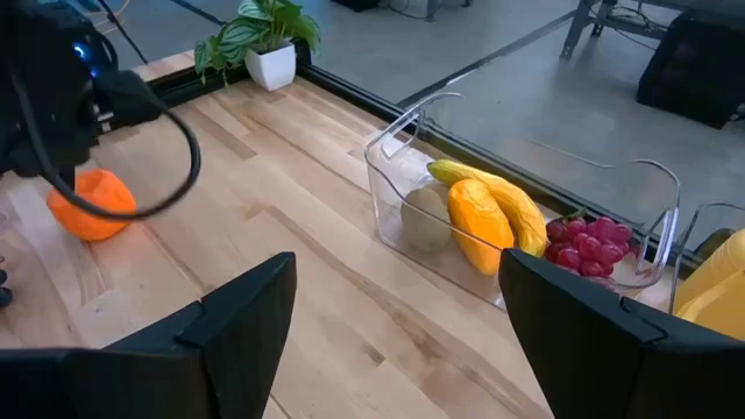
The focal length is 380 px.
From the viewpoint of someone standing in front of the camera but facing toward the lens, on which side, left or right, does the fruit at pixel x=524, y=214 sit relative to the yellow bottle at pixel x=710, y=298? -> right
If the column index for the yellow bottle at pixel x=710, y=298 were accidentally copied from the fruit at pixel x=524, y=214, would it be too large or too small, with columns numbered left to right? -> too small
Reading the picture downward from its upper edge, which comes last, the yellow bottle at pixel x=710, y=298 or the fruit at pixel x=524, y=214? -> the yellow bottle
